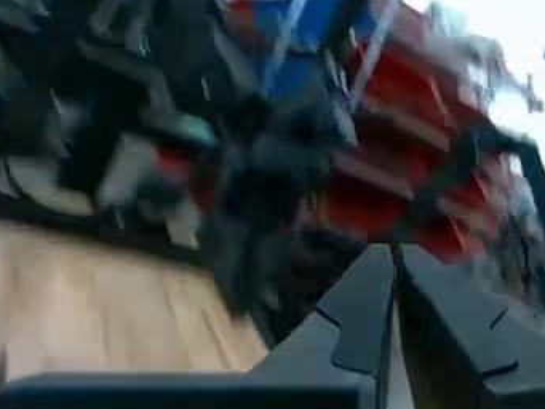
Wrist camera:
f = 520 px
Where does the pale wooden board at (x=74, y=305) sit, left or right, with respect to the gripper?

From what I can see, left.

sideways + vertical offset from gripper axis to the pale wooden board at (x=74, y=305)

Shift 9.9 in left and 8.1 in down.

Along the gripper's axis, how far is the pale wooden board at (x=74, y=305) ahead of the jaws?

Something like 11.3 in.

